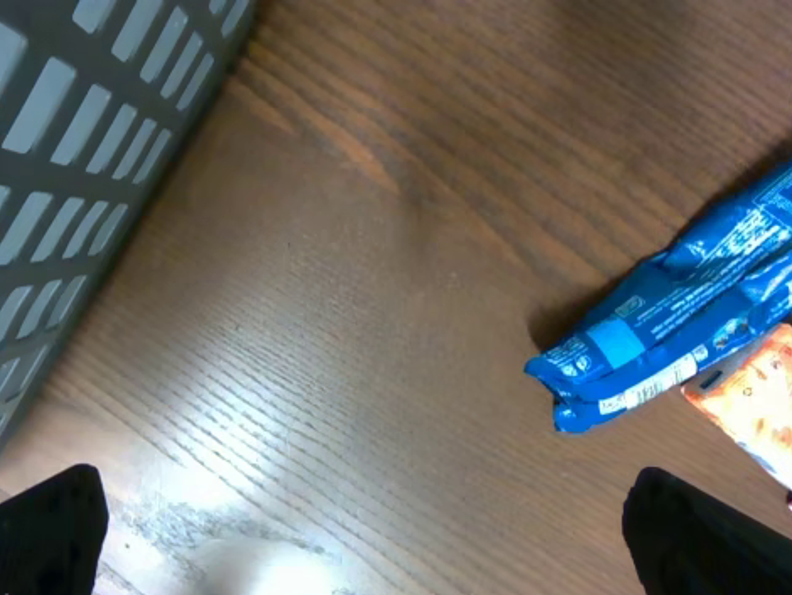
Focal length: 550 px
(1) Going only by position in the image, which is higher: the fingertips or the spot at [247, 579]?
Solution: the fingertips
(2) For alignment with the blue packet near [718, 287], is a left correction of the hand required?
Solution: no
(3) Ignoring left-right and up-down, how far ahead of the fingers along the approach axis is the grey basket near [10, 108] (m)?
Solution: about 0.069 m
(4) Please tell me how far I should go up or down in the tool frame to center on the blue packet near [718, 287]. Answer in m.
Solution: down 0.033 m
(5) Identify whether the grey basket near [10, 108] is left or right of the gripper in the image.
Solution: left
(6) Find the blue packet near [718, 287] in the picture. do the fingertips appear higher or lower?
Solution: lower
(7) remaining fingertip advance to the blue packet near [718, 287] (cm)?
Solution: about 16.3 cm
